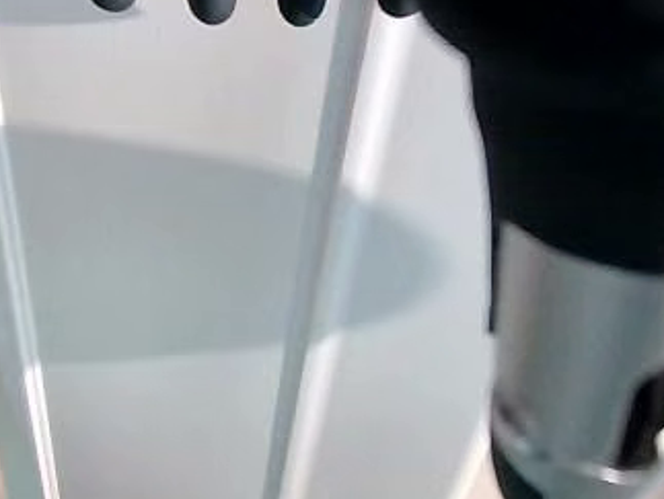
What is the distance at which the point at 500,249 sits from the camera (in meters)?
0.07

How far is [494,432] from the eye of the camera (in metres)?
0.09

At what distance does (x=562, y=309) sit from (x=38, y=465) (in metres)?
0.30

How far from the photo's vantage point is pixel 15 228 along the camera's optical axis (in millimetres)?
230

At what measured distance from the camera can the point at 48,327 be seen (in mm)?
252

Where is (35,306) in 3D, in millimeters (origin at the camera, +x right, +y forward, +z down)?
(-118, 248, 23)

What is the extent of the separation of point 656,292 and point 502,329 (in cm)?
1.9

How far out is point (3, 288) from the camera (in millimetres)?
248

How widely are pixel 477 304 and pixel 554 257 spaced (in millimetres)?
140

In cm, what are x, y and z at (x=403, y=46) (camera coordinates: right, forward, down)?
(1.8, 16.8, -5.3)

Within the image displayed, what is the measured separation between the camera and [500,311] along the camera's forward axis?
7.8 cm

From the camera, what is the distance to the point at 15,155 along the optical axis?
0.21 meters

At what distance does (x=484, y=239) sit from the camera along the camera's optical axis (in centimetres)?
19.2
